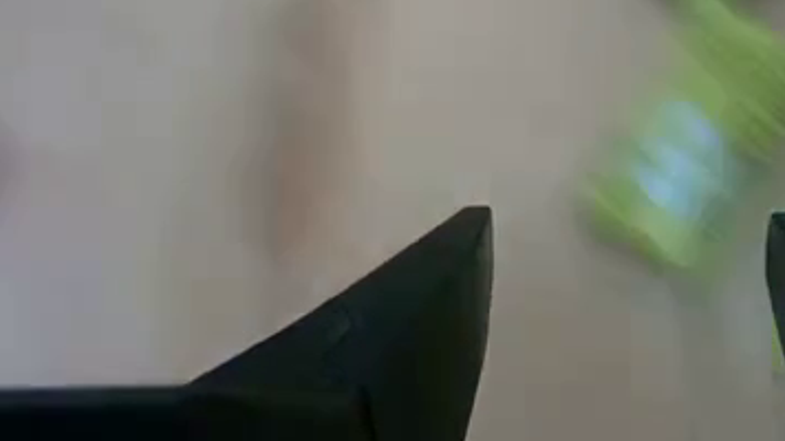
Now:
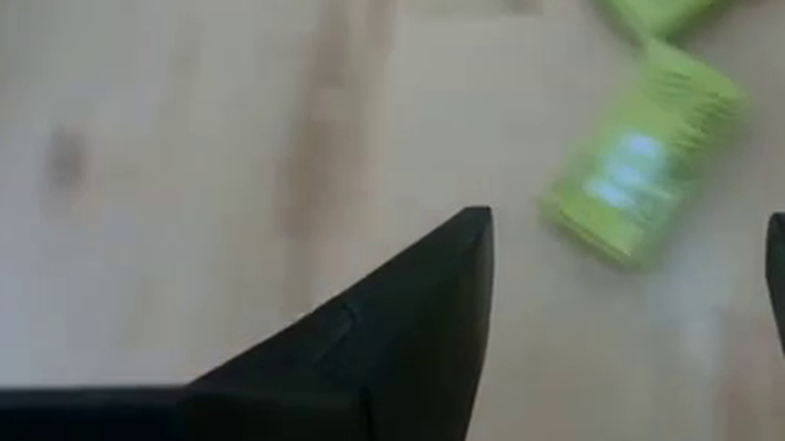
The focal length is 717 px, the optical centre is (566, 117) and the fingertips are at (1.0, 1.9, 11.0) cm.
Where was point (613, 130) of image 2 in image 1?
[656, 106]
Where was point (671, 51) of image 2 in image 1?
[726, 14]
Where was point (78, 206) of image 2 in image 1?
[8, 203]
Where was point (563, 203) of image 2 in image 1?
[599, 196]
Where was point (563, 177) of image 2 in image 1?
[597, 163]
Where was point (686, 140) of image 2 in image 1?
[744, 120]
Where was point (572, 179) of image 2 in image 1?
[608, 167]
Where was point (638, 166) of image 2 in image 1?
[687, 151]
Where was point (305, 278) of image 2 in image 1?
[289, 280]
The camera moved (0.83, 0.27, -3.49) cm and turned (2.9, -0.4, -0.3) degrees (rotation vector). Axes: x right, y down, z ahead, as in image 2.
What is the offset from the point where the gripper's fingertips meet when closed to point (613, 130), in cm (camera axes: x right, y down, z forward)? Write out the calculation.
In image 1: (656, 106)
Lens distortion: small
With the camera's turn undone = (656, 106) rotated by (-2.9, 0.4, 0.3) degrees = (661, 143)
Disparity in x = 661 - 613 = 48 px
Pixels from centre = 661 - 566 = 95 px
Depth = (focal length * move right - pixels from centre * move ahead) / disparity = (717 * 0.83 - 95 * (-3.49)) / 48 = (595.11 - (-331.55)) / 48 = 926.66 / 48 = 19.3 cm
Right of the camera = (x - centre x) * depth / focal length = (613 - 566) * 19.3 / 717 = 1.3 cm
Down from the camera = (y - centre y) * depth / focal length = (130 - 117) * 19.3 / 717 = 0.3 cm
Offset = (right, down, depth) - fingertips = (1.3, 0.3, 19.3) - (1.0, 1.9, 11.0) = (0.3, -1.6, 8.3) cm
Would closing now pinch that exact spot? no
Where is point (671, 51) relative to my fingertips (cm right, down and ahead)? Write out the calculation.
In image 1: (726, 14)
Lens distortion: small
With the camera's turn undone = (726, 14) rotated by (-2.9, 0.4, 0.3) degrees = (731, 52)
Disparity in x = 731 - 671 = 60 px
Pixels from centre = 731 - 566 = 165 px
Depth = (focal length * move right - pixels from centre * move ahead) / disparity = (717 * 0.83 - 165 * (-3.49)) / 60 = (595.11 - (-575.85)) / 60 = 1170.96 / 60 = 19.5 cm
Right of the camera = (x - centre x) * depth / focal length = (671 - 566) * 19.5 / 717 = 2.9 cm
Down from the camera = (y - centre y) * depth / focal length = (51 - 117) * 19.5 / 717 = -1.8 cm
Offset = (right, down, depth) - fingertips = (2.9, -1.8, 19.5) - (1.0, 1.9, 11.0) = (1.9, -3.7, 8.5) cm
Would closing now pinch that exact spot? no
